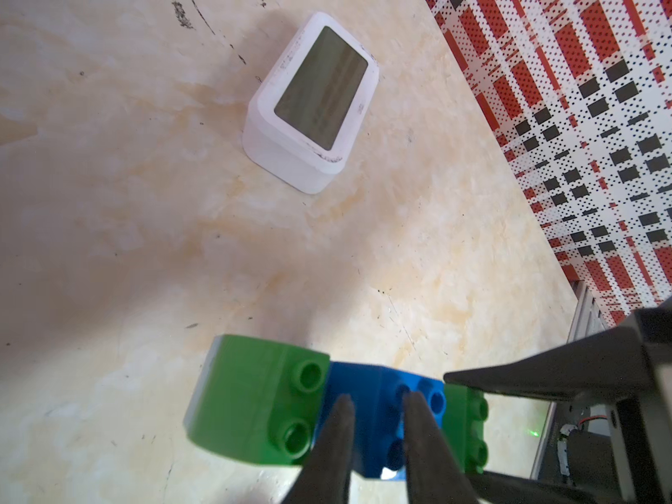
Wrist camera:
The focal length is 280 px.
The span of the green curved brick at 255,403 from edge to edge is 4.2 centimetres.
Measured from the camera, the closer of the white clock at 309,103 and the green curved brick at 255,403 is the green curved brick.
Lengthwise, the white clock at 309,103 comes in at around 14.0 centimetres.
